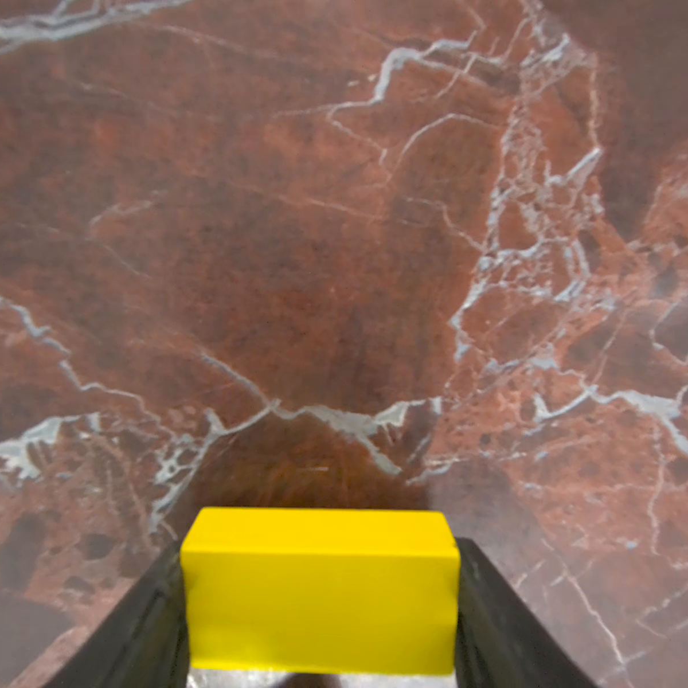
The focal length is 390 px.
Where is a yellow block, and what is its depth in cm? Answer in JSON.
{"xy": [321, 591], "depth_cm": 8.4}
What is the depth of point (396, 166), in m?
0.101
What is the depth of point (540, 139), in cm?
10.4
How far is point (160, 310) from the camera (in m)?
0.098
